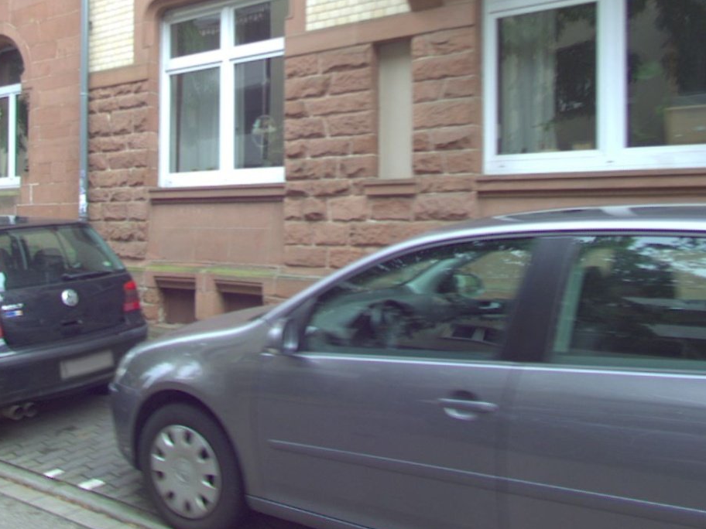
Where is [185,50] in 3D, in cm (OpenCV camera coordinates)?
(-197, -248, 886)

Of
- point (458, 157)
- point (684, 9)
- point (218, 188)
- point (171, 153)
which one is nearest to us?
point (458, 157)

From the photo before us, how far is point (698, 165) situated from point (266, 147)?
431cm

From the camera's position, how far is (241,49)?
7.90 m

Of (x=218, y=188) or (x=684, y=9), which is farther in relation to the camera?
(x=684, y=9)

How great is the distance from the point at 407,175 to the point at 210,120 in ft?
9.63

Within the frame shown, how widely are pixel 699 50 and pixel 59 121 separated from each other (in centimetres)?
827

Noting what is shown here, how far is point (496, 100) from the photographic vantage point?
6592 millimetres

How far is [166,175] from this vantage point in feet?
27.9

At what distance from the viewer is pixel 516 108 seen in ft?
22.8

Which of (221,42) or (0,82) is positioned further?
(0,82)

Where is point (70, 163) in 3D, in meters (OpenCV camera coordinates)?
(-3.45, -1.19, 9.02)

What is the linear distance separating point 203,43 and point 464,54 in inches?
149

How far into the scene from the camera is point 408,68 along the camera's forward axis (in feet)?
22.5

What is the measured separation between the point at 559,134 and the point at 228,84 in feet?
10.9

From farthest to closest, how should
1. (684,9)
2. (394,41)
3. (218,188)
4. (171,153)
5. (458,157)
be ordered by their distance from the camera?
(684,9)
(171,153)
(218,188)
(394,41)
(458,157)

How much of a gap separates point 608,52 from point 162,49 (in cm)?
472

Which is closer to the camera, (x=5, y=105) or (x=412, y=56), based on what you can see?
(x=412, y=56)

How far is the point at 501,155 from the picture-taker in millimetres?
6611

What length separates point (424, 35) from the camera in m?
6.71

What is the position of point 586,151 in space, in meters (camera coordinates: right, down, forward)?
(1.75, -0.85, 6.27)

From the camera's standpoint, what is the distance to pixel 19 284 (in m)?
4.85

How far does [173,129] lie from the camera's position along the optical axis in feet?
28.1
